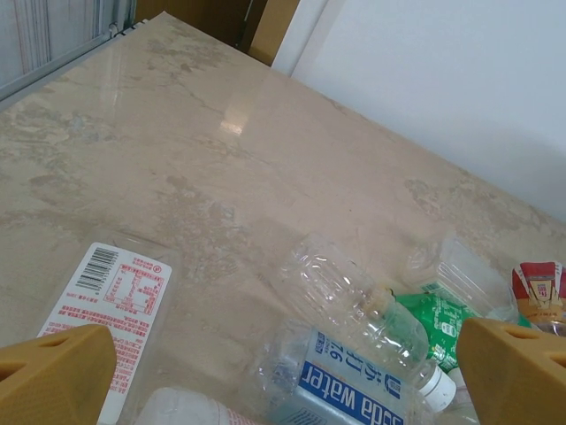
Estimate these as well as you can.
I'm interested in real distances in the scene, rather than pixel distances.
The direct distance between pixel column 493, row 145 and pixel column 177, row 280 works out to 24.4 inches.
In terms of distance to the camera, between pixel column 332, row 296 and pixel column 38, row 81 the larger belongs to pixel column 38, row 81.
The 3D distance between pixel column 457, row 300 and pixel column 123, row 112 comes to 15.4 inches.
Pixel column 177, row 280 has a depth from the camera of 10.7 inches.
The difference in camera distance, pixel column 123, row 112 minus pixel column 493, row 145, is -10.4 inches.
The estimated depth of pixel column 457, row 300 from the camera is 13.0 inches.
